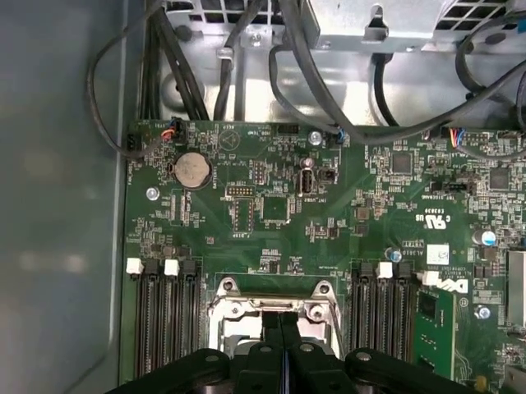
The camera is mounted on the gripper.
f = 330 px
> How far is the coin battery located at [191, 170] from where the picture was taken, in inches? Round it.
7 inches.
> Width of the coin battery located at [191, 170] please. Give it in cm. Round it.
2 centimetres.
